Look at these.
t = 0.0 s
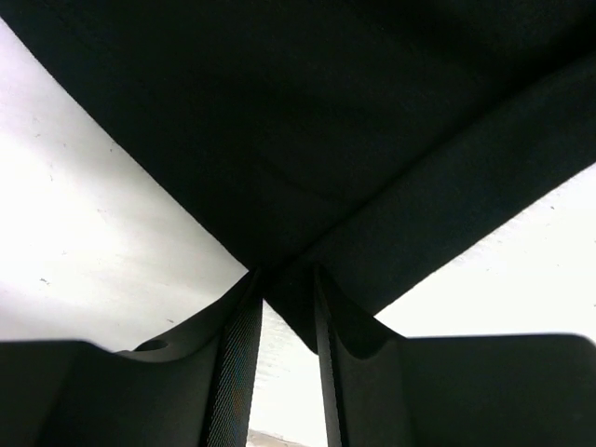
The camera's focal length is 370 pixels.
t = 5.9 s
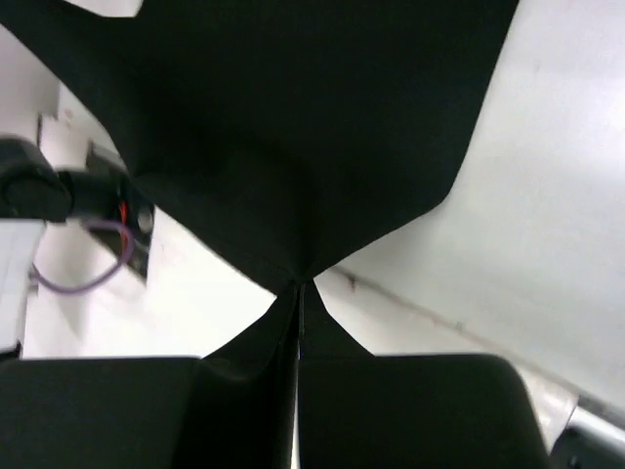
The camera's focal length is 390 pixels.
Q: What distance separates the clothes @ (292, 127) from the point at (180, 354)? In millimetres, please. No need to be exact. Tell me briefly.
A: My estimate is 275 millimetres.
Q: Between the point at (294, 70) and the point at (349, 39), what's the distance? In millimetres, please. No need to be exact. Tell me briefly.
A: Straight line: 45 millimetres.
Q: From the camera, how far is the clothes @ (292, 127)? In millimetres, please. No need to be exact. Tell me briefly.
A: Estimated at 278 millimetres.
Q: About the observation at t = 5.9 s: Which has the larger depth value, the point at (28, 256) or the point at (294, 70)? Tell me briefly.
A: The point at (28, 256) is further.
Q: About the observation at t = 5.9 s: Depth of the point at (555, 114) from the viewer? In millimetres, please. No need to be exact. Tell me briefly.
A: Estimated at 197 millimetres.
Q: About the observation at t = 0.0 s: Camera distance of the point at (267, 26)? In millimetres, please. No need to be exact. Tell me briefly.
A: Looks like 119 millimetres.
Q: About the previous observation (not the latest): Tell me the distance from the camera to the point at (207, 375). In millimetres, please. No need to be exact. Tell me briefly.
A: Around 65 millimetres.
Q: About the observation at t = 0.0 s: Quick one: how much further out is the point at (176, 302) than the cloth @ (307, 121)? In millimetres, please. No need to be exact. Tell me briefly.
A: That's about 33 millimetres.
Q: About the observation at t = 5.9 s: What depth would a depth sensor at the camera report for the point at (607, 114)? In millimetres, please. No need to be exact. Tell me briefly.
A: 184 millimetres.
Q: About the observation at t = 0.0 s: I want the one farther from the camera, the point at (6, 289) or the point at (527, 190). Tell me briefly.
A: The more distant is the point at (6, 289).
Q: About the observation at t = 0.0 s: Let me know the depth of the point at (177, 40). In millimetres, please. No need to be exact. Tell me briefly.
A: Looks like 123 millimetres.
